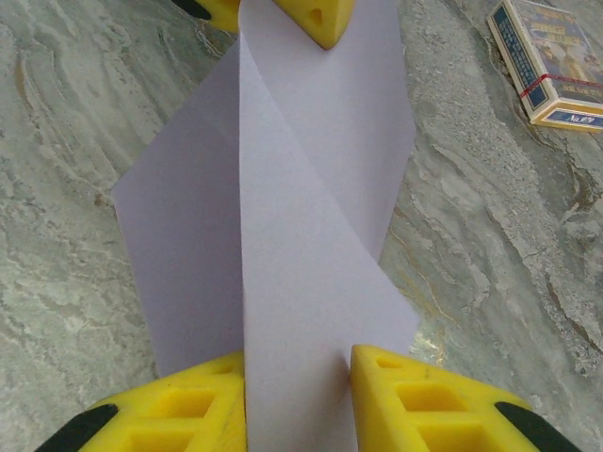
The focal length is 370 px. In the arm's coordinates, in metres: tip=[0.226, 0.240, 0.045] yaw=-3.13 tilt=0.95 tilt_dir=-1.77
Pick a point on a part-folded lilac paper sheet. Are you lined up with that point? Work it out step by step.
Part-folded lilac paper sheet: at (224, 291)
Going straight down, the gripper lands at: (306, 365)
Error right in the picture ≈ -0.021 m
Error up in the picture ≈ 0.023 m
Picture right, in the arm's axes = (cos(yaw), sin(yaw)) = (cos(-3.13), sin(-3.13)) = (-1.000, -0.012)
Picture up, in the arm's axes = (-sin(yaw), cos(yaw)) = (0.012, -1.000)
Move = error right × picture right + error up × picture up = -0.021 × (-1.000, -0.012) + 0.023 × (0.012, -1.000) = (0.021, -0.023) m
Target = tip + move = (0.226, 0.240) + (0.021, -0.023) = (0.247, 0.217) m
Distance to move = √(0.021² + (-0.023)²) = 0.031 m
Lined up (within 0.02 m)? 0.031 ≥ 0.02, so no
